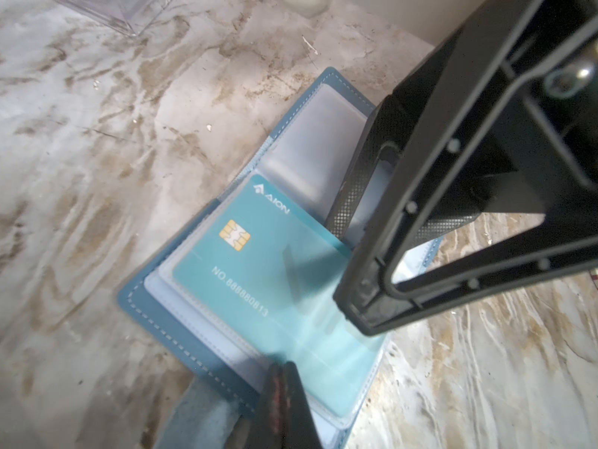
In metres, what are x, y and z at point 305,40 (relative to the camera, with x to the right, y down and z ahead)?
(0.004, -0.128, 0.196)

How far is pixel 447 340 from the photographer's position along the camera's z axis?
13.5 cm

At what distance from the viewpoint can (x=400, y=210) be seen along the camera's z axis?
0.214ft

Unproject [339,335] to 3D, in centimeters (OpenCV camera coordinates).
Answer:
(1.6, 4.3, 10.3)

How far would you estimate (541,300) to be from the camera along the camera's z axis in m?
0.169

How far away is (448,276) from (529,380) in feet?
0.424

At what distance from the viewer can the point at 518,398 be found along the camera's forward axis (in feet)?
0.445

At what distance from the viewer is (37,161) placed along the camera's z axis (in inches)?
4.06

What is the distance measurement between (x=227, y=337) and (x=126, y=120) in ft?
0.366

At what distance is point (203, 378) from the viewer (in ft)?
0.292

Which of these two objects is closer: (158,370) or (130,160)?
(158,370)

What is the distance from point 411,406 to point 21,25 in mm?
261

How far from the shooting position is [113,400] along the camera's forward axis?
0.267ft

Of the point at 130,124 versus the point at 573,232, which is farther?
the point at 130,124

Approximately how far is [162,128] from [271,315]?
105 millimetres

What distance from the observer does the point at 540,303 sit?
16.7 centimetres

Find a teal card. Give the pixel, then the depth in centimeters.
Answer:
[257, 272], 10.0 centimeters
